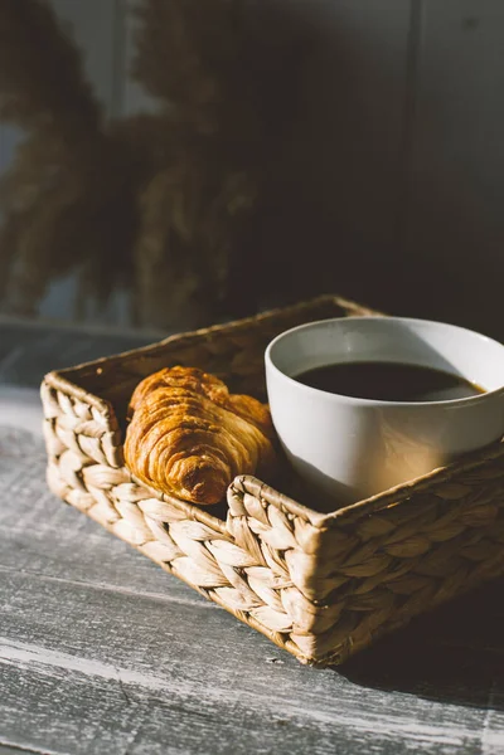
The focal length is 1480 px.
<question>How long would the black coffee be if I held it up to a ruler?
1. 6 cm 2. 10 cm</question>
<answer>2</answer>
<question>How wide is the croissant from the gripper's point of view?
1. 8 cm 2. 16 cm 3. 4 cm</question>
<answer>1</answer>
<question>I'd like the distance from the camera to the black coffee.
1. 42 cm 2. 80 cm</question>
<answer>2</answer>
